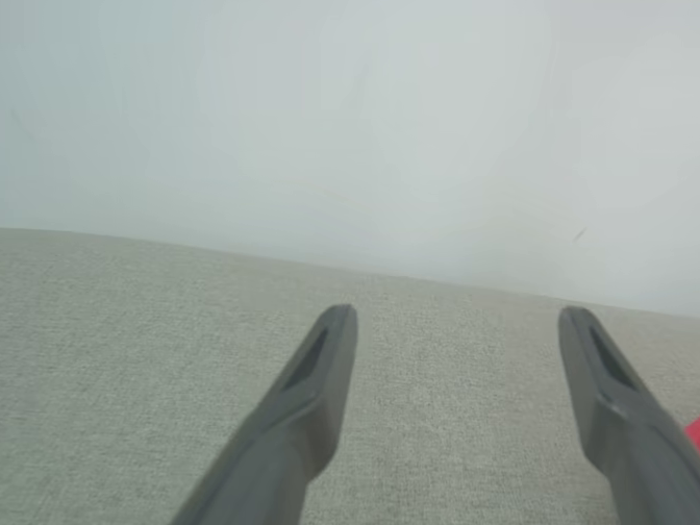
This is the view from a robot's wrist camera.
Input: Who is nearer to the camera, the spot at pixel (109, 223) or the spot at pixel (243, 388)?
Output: the spot at pixel (243, 388)
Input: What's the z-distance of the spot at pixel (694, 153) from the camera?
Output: about 509 mm
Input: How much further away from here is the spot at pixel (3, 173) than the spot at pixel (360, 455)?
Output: about 341 mm
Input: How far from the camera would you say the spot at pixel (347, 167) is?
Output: about 542 mm
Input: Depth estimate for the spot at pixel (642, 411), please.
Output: about 72 mm
